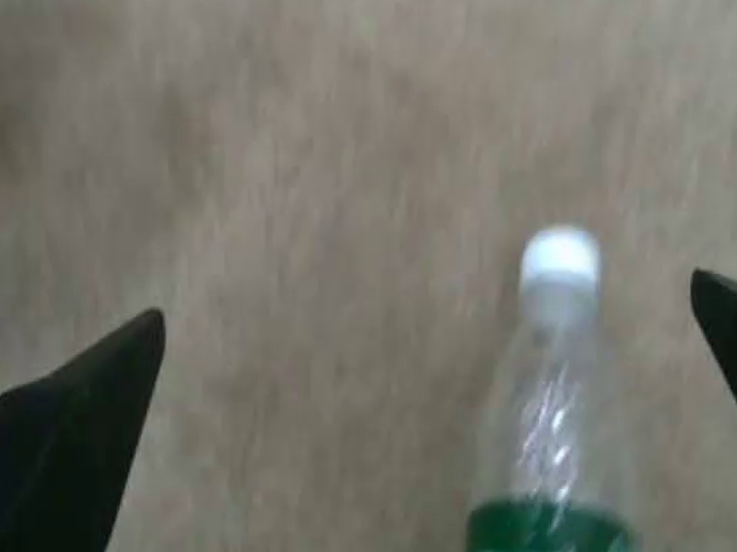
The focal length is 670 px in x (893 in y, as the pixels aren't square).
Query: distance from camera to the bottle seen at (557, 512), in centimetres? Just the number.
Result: 22.6
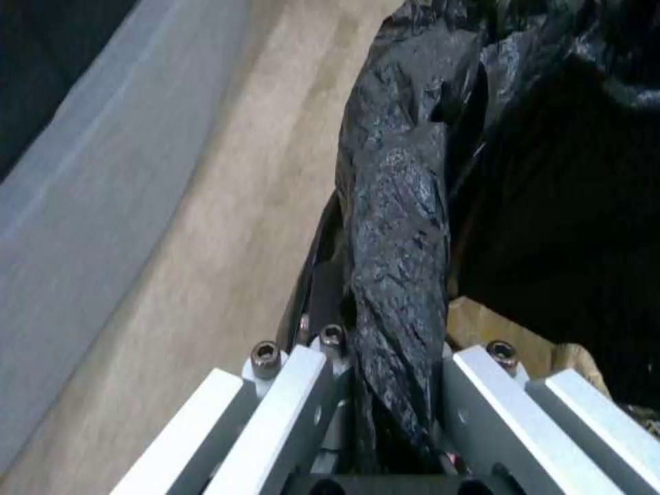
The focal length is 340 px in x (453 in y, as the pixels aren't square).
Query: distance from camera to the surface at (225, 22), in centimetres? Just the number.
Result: 53.3
